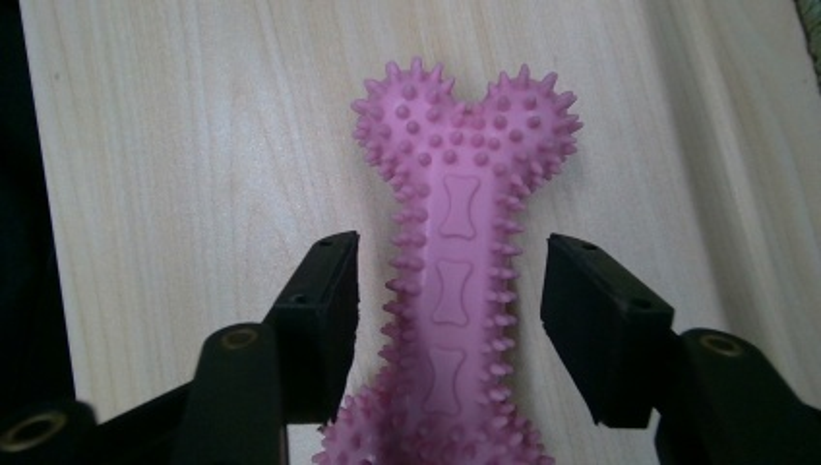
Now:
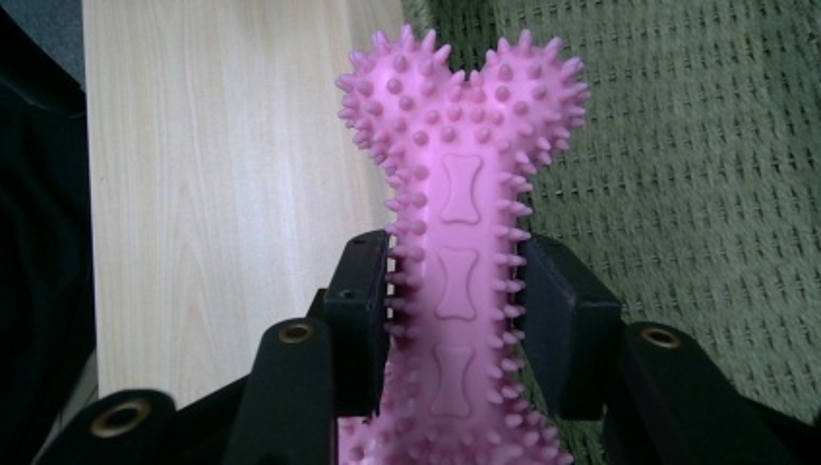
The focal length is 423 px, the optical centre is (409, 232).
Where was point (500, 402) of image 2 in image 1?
on the gripper
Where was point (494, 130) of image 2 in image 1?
moved
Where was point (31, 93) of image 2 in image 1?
out of view
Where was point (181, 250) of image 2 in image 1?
[248, 227]
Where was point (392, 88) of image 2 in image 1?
moved
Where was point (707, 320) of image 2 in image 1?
out of view
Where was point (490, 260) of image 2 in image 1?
moved
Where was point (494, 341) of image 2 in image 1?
moved
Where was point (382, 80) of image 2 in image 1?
moved
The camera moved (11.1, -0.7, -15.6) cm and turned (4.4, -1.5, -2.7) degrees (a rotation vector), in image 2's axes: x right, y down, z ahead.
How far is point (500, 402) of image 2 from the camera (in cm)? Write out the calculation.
Match in image 1: it moves with the camera, so can't triangulate
Depth ≈ 7.2 cm
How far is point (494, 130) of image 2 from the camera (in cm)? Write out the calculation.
Match in image 1: it moved, so can't triangulate
Depth ≈ 7.9 cm
